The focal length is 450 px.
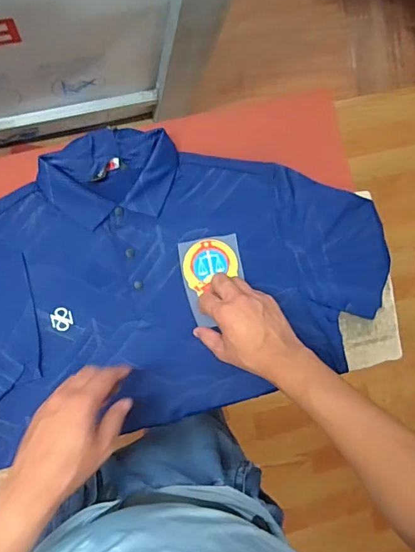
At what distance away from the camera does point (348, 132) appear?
1.588 m

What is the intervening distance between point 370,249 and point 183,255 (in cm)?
26.7

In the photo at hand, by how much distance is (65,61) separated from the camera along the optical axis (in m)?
1.013

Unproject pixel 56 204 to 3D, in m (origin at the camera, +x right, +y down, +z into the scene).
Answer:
(-0.203, -0.095, 0.597)

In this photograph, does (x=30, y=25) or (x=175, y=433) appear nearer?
(x=175, y=433)

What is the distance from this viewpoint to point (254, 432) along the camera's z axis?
144.1cm

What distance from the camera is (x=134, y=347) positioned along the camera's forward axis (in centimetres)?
61.3

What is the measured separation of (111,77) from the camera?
44.43 inches

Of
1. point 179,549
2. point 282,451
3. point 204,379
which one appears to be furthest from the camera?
point 282,451

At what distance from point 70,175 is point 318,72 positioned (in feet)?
3.965

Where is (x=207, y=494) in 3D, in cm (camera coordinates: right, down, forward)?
(0.0, 22.8, 46.0)

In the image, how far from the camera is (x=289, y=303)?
64.4cm

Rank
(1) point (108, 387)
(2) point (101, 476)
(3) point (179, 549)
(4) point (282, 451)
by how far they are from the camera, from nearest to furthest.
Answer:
1. (3) point (179, 549)
2. (1) point (108, 387)
3. (2) point (101, 476)
4. (4) point (282, 451)

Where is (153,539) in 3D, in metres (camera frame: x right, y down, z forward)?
(-0.043, 0.212, 0.350)

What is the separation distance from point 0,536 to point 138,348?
0.966ft

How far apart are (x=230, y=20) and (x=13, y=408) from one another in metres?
1.353

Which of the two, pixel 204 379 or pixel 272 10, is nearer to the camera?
pixel 204 379

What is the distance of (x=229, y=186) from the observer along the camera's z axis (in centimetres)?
64.8

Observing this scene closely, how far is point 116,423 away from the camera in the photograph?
45.4 centimetres

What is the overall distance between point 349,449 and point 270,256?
28.6 cm

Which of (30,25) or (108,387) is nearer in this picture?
(108,387)

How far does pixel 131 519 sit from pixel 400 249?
4.676ft

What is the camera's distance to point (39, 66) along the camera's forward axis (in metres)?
0.994
